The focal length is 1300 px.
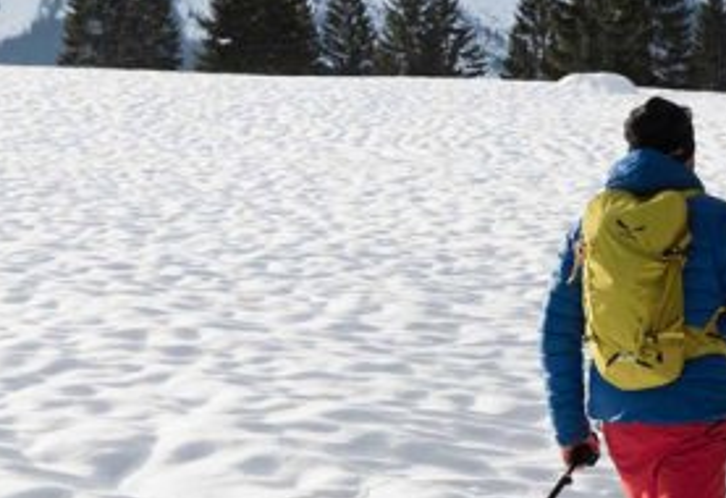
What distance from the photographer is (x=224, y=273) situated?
1252 centimetres

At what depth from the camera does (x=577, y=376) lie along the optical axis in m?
5.13

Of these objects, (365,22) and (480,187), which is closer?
(480,187)

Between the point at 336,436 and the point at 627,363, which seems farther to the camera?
the point at 336,436

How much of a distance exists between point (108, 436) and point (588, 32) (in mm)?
48543

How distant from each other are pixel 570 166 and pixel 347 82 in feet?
40.0

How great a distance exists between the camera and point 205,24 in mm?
57038

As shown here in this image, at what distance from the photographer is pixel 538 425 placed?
8.37 meters

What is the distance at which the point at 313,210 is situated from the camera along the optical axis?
15.8 meters

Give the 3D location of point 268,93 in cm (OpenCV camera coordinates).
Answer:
(-200, -337, 2833)

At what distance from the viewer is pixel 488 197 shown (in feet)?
54.8

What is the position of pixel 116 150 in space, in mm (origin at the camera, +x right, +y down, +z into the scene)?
(-3677, -1496, 20143)

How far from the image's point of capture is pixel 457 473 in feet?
24.4

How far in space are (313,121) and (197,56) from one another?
36420 millimetres

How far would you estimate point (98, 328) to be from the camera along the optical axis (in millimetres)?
10384

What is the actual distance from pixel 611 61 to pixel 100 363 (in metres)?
45.4

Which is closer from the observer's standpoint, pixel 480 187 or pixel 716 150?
pixel 480 187

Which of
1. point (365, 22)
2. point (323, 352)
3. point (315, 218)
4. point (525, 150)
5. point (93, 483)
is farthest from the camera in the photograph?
point (365, 22)

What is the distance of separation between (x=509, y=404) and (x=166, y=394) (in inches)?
89.0

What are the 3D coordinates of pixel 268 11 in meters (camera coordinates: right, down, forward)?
(-4.07, -10.38, 57.33)

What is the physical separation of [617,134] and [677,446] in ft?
59.4

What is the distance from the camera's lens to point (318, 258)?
1326 centimetres

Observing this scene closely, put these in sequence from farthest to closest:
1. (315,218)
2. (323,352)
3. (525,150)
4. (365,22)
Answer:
(365,22) → (525,150) → (315,218) → (323,352)
